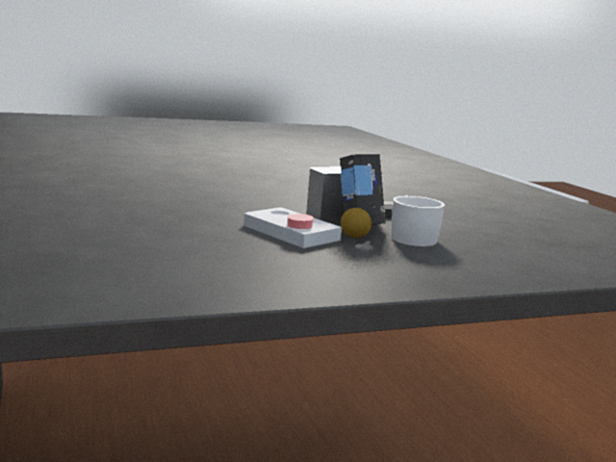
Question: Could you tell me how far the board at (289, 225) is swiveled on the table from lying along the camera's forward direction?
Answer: 46 deg

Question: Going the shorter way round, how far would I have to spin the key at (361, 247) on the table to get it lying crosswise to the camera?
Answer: 88 deg

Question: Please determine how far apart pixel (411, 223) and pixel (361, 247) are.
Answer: 7.9cm

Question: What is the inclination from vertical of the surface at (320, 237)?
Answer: 1 deg

